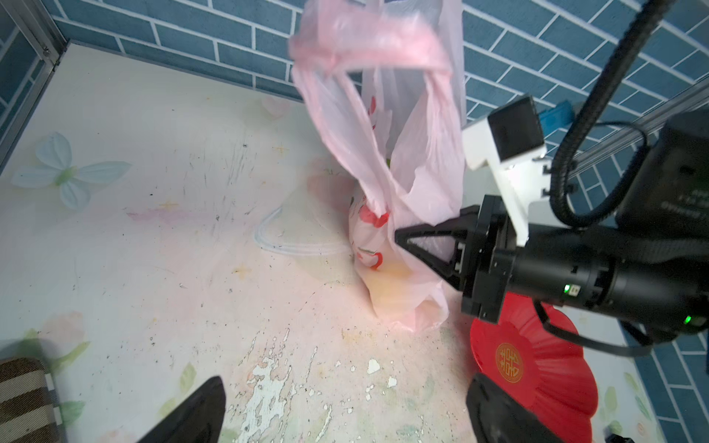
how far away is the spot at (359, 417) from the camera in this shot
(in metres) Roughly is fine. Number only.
0.34

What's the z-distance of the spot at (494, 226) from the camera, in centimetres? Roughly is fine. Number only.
20

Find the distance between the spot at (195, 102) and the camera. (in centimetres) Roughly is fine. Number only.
44

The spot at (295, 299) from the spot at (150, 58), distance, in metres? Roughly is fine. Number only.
0.50

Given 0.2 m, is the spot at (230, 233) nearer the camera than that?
no

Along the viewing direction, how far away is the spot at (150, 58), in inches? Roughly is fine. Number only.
18

